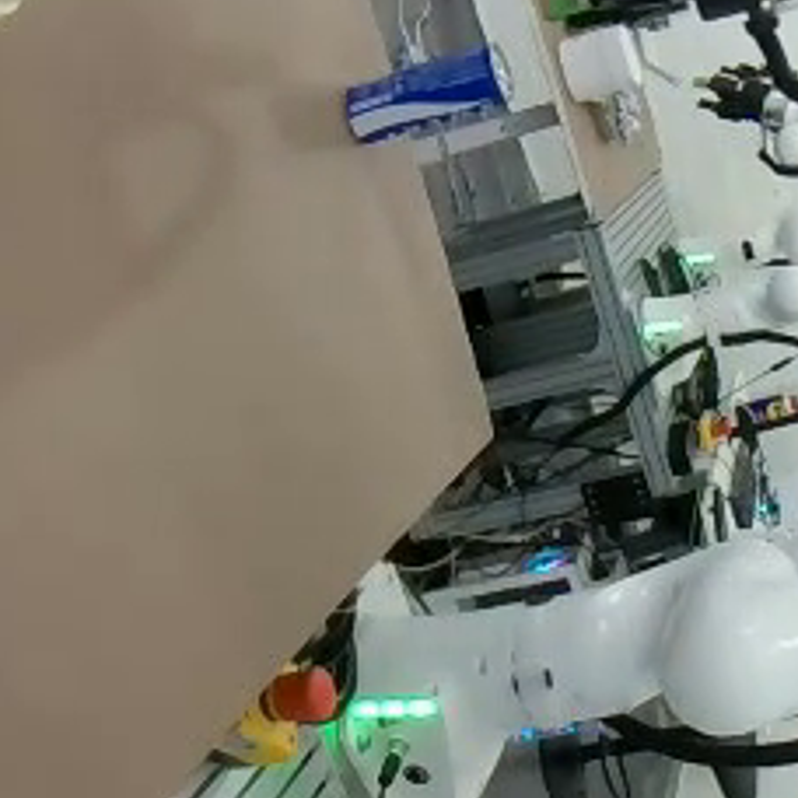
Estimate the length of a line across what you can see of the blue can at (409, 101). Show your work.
True size ≈ 13.1 cm
Edges: (352, 118), (507, 74)
Size in pixels = √((507 − 352)² + (118 − 74)²) = 161 px
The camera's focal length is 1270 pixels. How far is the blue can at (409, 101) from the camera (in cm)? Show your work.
Depth = focal length × true size ÷ size in pixels = 1270 × 13.1 ÷ 161 = 103.3 cm
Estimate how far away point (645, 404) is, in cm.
259.4
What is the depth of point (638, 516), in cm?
310.2
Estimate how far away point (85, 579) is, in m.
0.591
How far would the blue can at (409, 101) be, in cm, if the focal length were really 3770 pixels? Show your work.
Depth = focal length × true size ÷ size in pixels = 3770 × 13.1 ÷ 161 = 306.8 cm
